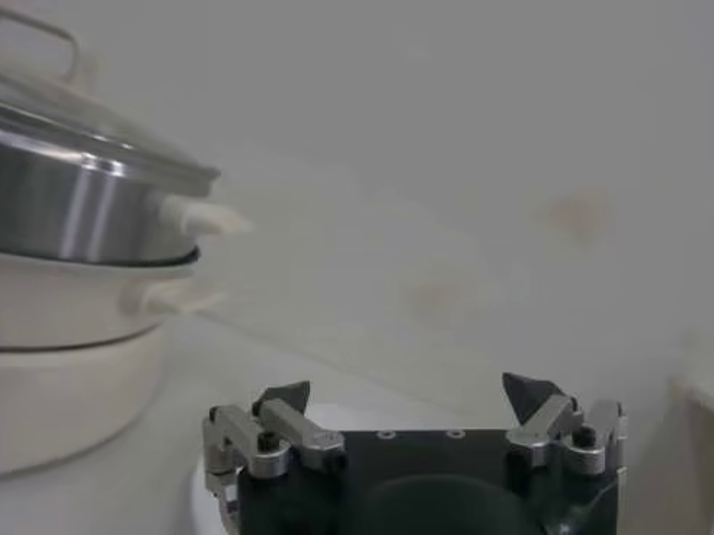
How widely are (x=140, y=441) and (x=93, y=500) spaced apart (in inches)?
2.94

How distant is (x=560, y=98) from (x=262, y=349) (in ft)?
1.740

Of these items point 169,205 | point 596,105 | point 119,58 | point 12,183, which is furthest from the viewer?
point 119,58

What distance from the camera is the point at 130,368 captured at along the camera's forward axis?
1.138 feet

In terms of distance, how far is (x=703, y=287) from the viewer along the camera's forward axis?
633 mm

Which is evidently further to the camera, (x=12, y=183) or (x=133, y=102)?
(x=133, y=102)

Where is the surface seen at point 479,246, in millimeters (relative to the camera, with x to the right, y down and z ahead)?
(171, -29, 660)

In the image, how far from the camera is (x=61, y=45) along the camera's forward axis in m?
0.722

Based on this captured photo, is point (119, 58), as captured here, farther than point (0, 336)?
Yes

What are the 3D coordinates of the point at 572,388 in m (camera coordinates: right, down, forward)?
(0.309, 0.174, 0.665)

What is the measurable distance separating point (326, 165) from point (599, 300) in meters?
0.431

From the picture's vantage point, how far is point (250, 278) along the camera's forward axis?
699 mm

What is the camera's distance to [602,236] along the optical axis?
2.104ft

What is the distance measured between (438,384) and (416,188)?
281mm

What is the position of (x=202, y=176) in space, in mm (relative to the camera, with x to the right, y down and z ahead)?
(-113, -67, 362)

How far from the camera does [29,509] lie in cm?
29.5

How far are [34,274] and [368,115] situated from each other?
500 millimetres

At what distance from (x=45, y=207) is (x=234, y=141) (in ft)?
1.529

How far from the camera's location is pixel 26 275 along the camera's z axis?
27.0 cm

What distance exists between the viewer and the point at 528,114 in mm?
640

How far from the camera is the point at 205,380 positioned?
52.5 cm

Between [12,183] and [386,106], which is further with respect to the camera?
[386,106]

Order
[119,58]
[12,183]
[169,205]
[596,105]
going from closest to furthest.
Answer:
[12,183]
[169,205]
[596,105]
[119,58]
